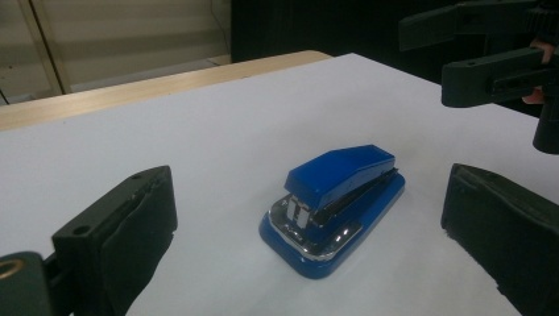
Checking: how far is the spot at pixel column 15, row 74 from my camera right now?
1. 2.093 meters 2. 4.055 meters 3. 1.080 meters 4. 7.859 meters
3. 1.080 meters
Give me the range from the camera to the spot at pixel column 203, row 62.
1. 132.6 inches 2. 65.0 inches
2. 65.0 inches
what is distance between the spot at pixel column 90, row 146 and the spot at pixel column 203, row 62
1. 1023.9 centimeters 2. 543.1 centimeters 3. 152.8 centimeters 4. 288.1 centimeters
3. 152.8 centimeters
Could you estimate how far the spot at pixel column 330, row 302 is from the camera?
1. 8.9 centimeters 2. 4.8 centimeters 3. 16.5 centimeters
3. 16.5 centimeters
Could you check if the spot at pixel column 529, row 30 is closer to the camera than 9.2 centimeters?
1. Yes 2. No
2. No
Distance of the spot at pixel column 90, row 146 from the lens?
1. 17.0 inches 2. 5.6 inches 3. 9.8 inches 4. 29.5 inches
3. 9.8 inches
